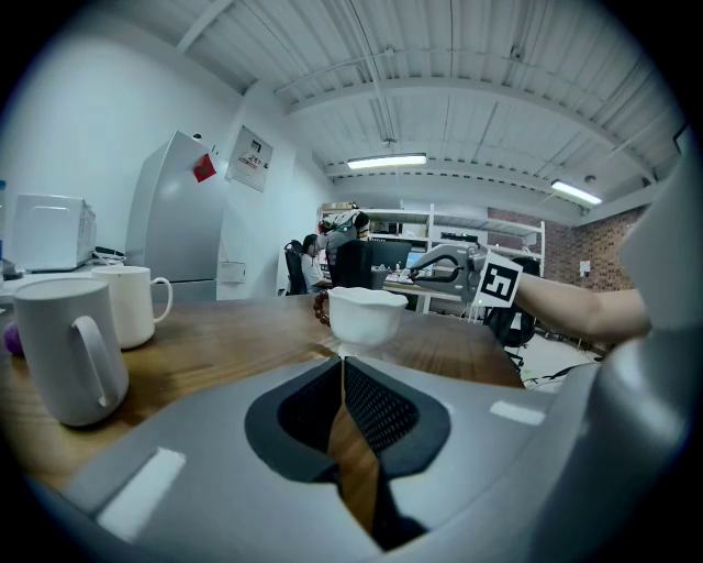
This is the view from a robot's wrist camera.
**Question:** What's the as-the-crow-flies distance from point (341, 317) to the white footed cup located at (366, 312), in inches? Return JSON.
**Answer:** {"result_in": 1.5}

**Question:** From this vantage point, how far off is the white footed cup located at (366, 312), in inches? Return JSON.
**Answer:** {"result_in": 7.7}

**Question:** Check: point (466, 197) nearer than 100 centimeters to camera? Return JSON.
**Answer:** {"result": false}

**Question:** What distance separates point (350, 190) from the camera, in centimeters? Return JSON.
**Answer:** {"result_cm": 337.5}

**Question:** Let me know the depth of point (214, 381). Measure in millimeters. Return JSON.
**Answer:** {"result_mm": 135}

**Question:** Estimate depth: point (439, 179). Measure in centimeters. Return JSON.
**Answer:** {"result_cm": 266.1}

